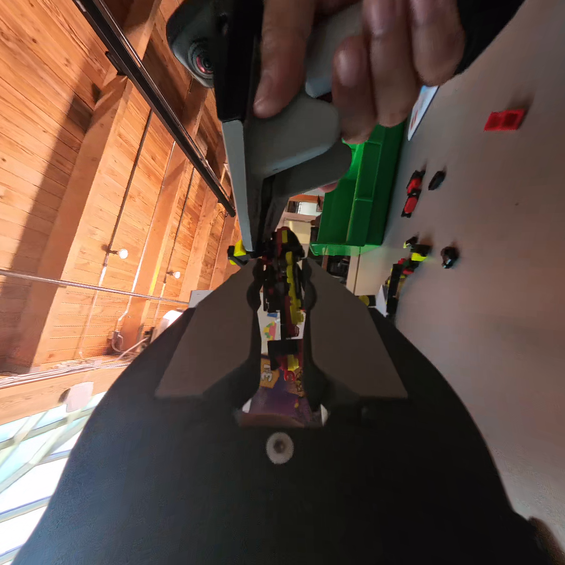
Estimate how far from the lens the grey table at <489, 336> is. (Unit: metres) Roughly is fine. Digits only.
0.11

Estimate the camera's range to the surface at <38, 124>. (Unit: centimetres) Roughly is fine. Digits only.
212

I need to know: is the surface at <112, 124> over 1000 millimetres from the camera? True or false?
True.

